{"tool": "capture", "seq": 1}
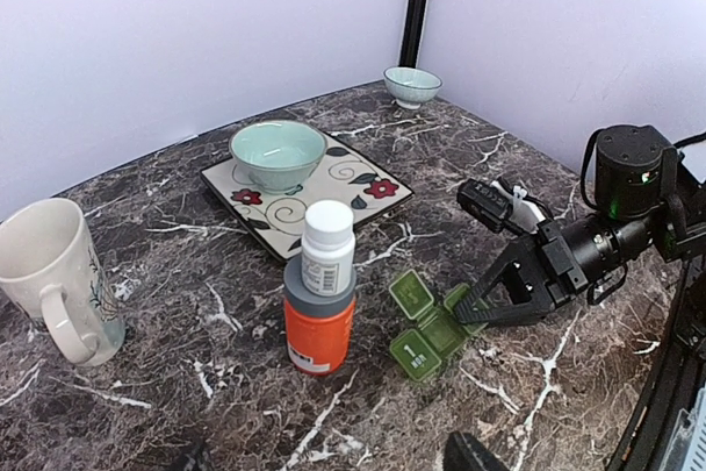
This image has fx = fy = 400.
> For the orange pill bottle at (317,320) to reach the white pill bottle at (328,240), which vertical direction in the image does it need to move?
up
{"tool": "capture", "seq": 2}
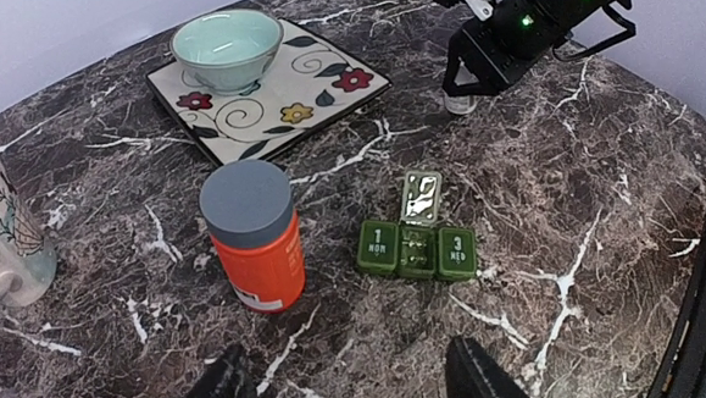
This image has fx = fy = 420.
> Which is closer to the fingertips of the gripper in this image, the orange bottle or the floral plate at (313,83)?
orange bottle
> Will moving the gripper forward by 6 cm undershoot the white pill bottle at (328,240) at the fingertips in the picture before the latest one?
Yep
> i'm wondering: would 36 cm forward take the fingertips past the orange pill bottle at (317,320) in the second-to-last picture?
Yep
